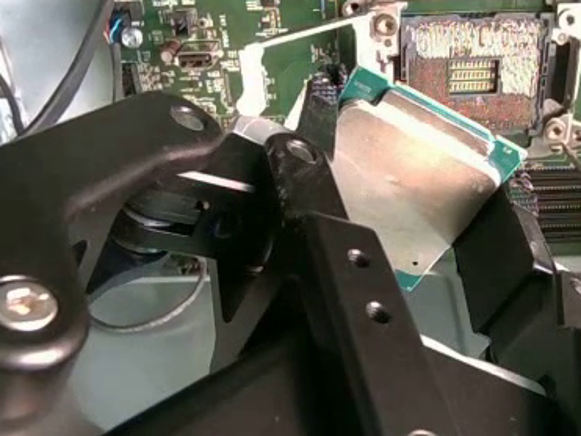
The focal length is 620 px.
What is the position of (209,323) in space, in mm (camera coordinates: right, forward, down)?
(-34, 272, 45)

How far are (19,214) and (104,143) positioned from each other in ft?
0.071

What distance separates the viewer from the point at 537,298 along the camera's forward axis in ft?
0.385

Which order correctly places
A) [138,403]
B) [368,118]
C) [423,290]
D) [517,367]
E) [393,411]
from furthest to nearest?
[423,290] > [138,403] > [368,118] > [517,367] > [393,411]

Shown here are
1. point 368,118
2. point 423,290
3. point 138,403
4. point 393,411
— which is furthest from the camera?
point 423,290

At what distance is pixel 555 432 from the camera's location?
0.082m

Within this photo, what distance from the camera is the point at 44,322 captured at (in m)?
0.067

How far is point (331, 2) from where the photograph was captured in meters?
0.233

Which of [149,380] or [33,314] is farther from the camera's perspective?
[149,380]

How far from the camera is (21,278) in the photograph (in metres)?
0.071

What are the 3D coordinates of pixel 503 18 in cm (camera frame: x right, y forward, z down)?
(8.1, 22.7, -7.7)

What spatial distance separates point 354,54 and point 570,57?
0.282 feet

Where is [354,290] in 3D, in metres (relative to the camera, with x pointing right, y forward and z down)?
(0.009, 0.082, 0.010)

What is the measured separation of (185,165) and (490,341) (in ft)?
0.230

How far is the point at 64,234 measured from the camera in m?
0.079

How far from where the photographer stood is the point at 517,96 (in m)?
0.242

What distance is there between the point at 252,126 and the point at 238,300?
36mm

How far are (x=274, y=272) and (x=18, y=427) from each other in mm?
44

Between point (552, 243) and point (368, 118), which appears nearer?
point (368, 118)

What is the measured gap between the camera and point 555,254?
28.2 centimetres

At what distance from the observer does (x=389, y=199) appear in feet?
0.479

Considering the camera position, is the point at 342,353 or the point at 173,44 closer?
the point at 342,353

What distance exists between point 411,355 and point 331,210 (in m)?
0.034
